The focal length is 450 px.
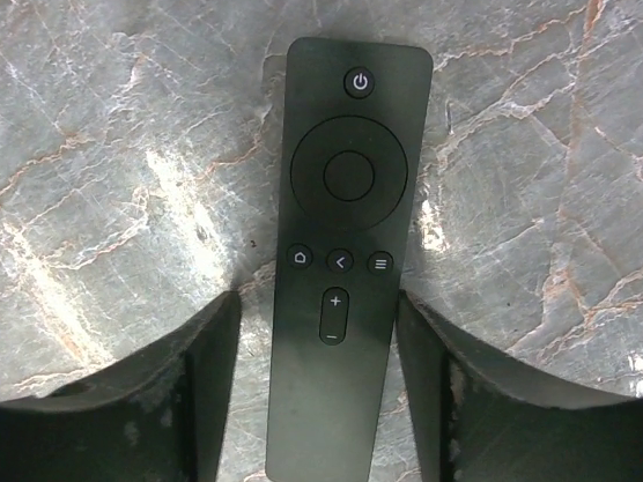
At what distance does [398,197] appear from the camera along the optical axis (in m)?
0.13

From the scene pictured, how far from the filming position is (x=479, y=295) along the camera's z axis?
0.497ft

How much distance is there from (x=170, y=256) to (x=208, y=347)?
0.164 feet

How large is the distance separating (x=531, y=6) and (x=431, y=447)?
4.64 inches

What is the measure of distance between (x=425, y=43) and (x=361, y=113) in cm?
2.9

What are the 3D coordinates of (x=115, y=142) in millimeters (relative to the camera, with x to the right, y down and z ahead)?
(-62, -29, 136)

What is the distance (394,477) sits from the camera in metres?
0.18

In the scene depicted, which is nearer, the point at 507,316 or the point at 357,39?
the point at 357,39

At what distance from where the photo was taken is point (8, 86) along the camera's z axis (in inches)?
5.14

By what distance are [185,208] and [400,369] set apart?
9.3cm

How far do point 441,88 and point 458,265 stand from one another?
0.06 metres

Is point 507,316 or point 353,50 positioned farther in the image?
point 507,316

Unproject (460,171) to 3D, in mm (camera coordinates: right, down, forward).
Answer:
(42, -21, 138)

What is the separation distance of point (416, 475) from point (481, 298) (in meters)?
0.08

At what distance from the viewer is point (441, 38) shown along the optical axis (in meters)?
0.12

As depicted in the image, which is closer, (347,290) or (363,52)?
(363,52)

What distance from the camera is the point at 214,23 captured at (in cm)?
12.5

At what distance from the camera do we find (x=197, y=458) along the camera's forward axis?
0.320 feet

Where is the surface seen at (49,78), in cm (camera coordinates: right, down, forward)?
(-7.8, -4.7, 13.0)

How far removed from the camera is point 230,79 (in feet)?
0.42

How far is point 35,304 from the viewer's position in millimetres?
154
